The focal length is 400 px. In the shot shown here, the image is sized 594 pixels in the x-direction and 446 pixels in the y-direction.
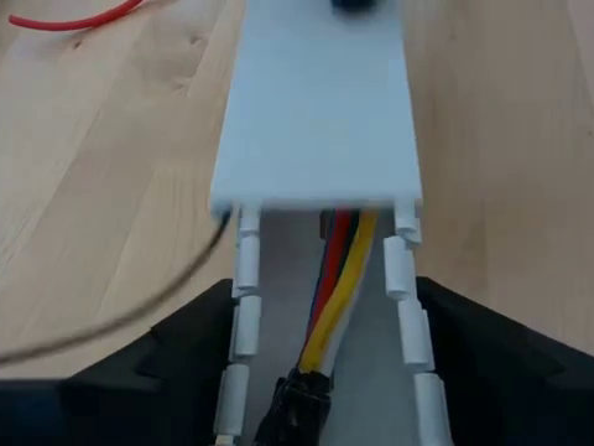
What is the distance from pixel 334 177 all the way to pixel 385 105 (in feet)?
0.092

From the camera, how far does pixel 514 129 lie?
15.9cm

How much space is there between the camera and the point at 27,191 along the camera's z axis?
6.87 inches

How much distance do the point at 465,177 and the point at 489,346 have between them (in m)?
0.093

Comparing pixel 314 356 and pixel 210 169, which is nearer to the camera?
pixel 314 356

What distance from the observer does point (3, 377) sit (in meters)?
0.133

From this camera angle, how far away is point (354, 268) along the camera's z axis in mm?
103

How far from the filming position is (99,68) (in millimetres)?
213

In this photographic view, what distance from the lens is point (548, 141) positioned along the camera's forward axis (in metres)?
0.154

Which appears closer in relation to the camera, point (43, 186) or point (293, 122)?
point (293, 122)

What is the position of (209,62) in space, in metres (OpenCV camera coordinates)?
(-0.044, -0.081, 0.203)

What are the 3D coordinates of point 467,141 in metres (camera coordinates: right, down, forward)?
(0.067, -0.032, 0.159)

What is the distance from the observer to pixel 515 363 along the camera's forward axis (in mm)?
65

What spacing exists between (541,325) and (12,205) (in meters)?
0.208

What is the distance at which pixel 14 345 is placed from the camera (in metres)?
0.139

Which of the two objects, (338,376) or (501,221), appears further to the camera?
(501,221)

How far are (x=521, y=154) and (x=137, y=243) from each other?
150 mm
